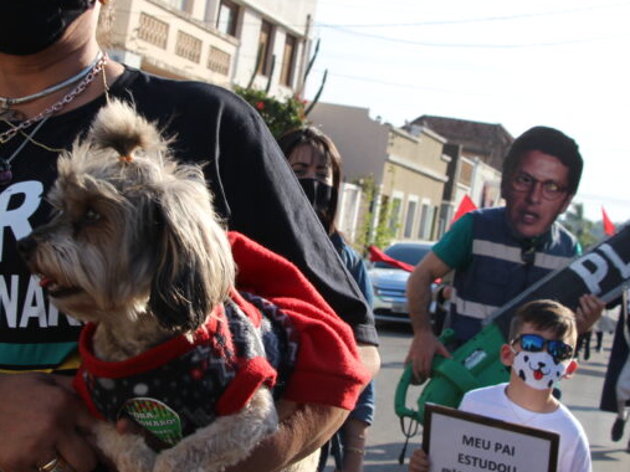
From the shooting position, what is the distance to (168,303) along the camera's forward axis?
1668mm

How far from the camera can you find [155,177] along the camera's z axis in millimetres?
1676

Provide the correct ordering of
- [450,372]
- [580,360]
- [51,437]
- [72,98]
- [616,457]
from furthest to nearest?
[580,360] > [616,457] > [450,372] > [72,98] > [51,437]

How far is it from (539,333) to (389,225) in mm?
35500

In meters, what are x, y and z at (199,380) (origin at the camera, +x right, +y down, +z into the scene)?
(-0.19, 0.23, 1.74)

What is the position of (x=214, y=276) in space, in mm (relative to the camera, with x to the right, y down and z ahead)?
(-156, 63, 1686)

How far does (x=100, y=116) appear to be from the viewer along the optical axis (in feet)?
5.68

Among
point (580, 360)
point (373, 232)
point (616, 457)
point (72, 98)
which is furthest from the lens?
point (373, 232)

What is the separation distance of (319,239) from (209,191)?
11.2 inches

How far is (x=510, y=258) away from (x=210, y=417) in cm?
400

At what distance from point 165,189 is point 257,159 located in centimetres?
29

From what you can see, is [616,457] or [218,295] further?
[616,457]

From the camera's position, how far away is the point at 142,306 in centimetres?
172

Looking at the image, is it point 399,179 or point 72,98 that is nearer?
point 72,98

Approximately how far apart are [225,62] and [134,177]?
983 inches

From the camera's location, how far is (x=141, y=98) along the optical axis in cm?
190

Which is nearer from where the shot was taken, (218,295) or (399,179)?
(218,295)

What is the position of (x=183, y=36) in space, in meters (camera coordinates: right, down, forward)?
(-2.88, -4.36, 23.55)

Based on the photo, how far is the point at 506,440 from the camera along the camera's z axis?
158 inches

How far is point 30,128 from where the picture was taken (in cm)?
187

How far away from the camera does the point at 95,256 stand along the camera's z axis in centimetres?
163

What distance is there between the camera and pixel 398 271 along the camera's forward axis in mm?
20897

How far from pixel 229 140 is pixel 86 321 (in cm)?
42
